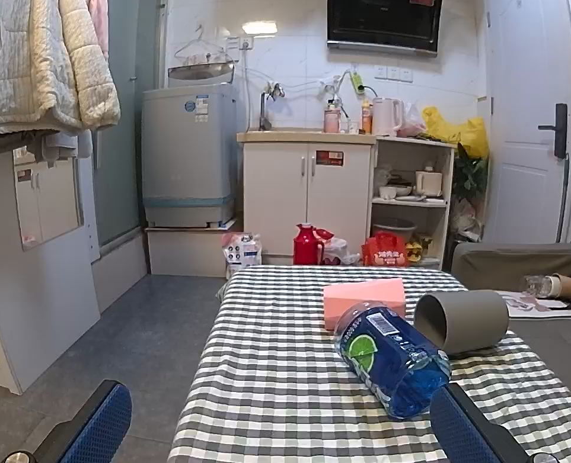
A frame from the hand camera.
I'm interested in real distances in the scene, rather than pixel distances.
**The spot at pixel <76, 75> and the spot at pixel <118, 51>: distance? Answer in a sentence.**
Going straight from the spot at pixel <76, 75> to the spot at pixel <118, 51> covers 0.88 m.

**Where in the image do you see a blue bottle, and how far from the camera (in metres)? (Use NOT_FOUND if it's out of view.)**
<390, 360>, 0.27 m

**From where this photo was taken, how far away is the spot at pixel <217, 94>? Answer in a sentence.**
The picture puts the spot at pixel <217, 94> at a depth of 1.82 m.

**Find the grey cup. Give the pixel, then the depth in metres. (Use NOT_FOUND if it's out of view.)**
<465, 321>, 0.34 m

